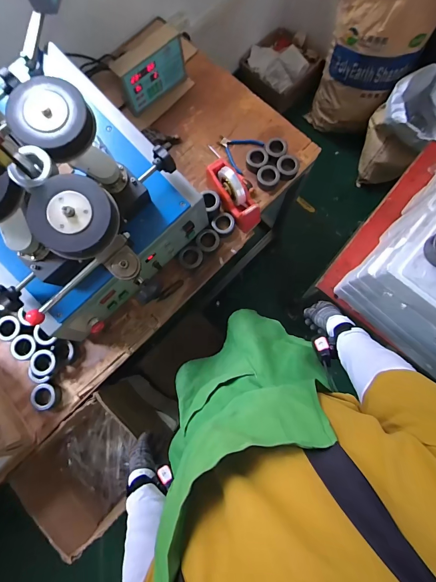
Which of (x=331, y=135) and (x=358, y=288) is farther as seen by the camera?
(x=331, y=135)

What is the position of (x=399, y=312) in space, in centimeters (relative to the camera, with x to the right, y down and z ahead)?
(40.7, 4.8, 68.9)

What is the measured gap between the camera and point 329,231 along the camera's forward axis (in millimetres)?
1717

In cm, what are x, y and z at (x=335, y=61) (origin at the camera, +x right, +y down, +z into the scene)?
(52.6, -102.9, 137.1)

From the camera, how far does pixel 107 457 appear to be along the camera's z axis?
3.311 ft

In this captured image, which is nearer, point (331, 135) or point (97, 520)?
point (97, 520)

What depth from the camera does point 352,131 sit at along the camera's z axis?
60.33 inches

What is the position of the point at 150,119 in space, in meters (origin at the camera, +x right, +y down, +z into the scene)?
(-0.225, -0.575, 1.024)

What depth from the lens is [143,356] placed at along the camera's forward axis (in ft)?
4.582

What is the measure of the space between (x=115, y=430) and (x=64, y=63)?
106.9 centimetres

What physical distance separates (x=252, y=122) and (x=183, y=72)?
0.910 feet

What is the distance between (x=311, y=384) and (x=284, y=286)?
4.993 ft

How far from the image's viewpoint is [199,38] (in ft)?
4.052

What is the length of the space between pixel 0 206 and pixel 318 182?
1.638 metres

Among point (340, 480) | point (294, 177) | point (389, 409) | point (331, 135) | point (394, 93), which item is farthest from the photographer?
point (331, 135)

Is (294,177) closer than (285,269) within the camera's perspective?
Yes

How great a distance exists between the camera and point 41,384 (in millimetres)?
813

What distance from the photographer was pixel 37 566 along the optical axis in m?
1.367

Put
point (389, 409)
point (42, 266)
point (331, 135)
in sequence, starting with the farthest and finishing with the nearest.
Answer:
point (331, 135), point (42, 266), point (389, 409)

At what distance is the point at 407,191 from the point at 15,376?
1.226 meters

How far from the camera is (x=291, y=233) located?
5.852 feet

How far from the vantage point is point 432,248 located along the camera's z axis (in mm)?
552

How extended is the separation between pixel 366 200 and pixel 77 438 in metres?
1.668
